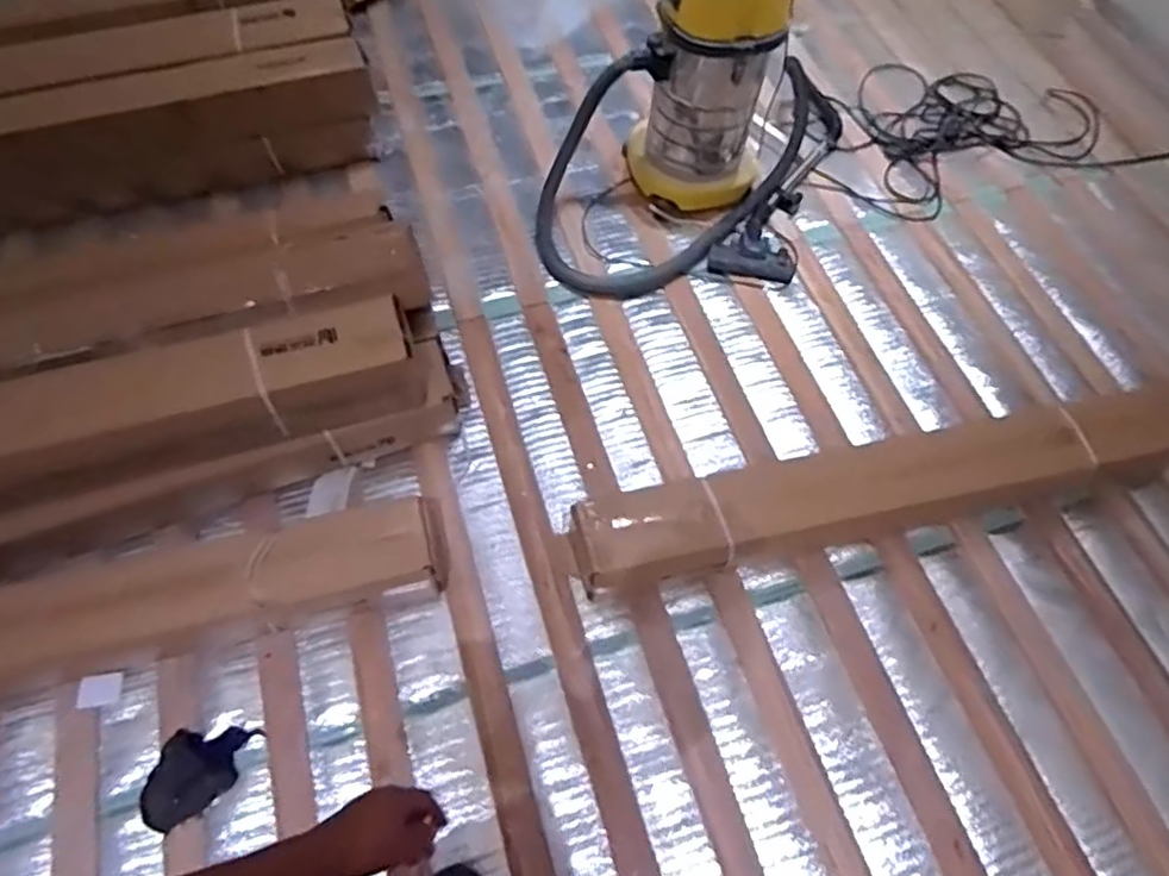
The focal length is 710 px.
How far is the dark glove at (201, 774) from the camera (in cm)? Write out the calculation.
Edge pixels: (231, 726), (166, 835)
Real size ~ 25.1 cm
Size in the image = sqrt((231 - 166)**2 + (835 - 726)**2) = 127 px
Distance = focal length * real size / size in the image = 710 * 25.1 / 127 = 140.3 cm
